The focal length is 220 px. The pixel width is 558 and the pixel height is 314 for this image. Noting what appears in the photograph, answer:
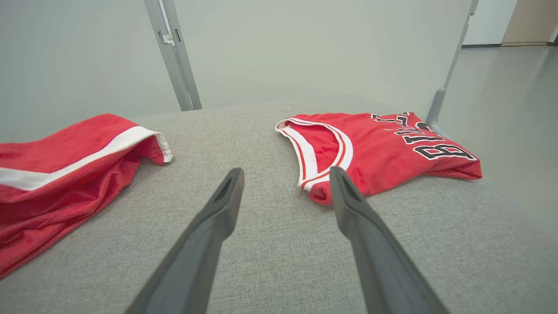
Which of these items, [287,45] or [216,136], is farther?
[287,45]

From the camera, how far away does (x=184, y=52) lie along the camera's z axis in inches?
24.27

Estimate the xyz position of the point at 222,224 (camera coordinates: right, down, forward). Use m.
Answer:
(-0.021, 0.026, 0.082)

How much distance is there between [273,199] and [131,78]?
26.11 inches

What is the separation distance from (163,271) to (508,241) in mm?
279

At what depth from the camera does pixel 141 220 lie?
0.21m

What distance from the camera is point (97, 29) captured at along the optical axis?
545mm

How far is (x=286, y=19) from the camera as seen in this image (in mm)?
608

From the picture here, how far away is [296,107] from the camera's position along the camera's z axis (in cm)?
43.1

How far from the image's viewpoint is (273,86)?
718 mm

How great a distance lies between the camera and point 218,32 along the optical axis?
0.60m

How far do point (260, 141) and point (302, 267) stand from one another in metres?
0.19

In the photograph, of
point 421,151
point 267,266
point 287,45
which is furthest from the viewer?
point 287,45

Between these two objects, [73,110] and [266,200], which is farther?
[73,110]

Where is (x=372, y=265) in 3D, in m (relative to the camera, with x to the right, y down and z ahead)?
(0.029, 0.033, 0.064)

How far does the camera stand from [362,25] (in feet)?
2.13

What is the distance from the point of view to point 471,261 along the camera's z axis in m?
0.17

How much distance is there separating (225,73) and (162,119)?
32.8 centimetres

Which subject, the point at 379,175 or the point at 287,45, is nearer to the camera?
the point at 379,175

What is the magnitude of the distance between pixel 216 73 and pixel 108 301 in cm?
63.5

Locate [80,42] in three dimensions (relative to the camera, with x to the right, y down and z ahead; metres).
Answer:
(-0.533, -0.308, 0.555)

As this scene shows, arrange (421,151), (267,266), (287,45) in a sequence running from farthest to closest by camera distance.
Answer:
1. (287,45)
2. (421,151)
3. (267,266)

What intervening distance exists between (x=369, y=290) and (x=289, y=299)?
116 mm
